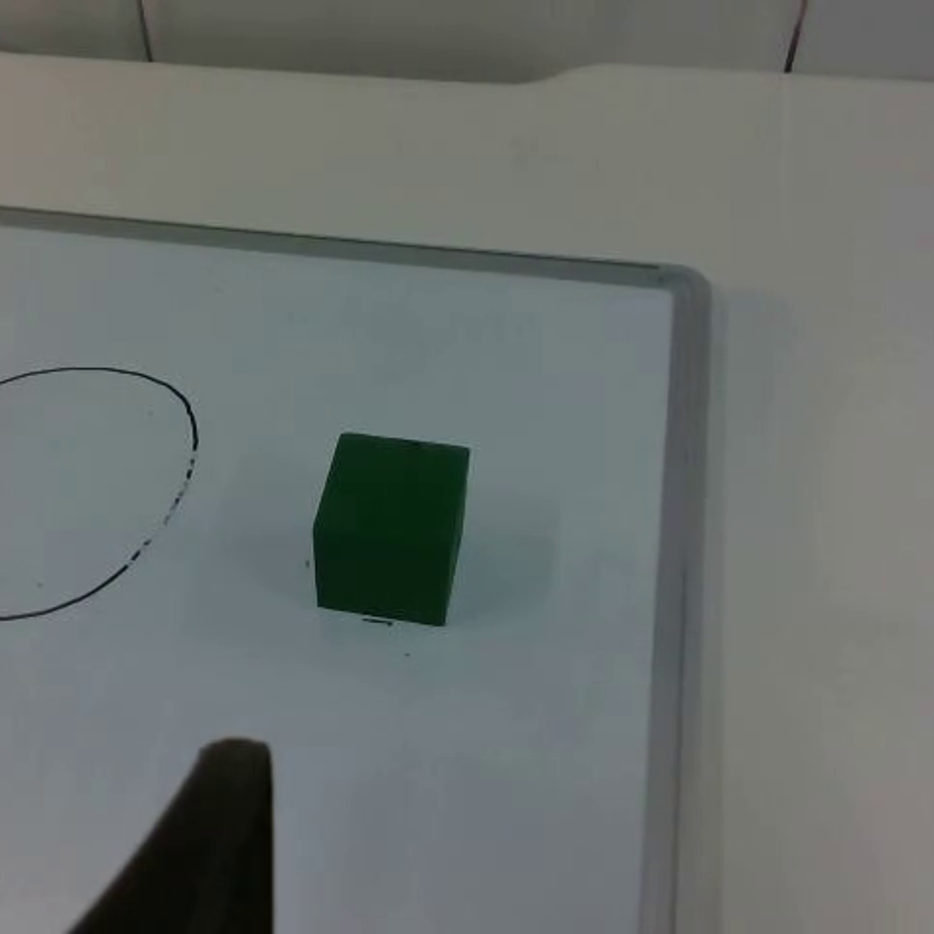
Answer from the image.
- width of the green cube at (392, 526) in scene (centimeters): 5.3
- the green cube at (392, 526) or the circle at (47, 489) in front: green cube
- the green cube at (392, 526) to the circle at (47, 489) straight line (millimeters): 167
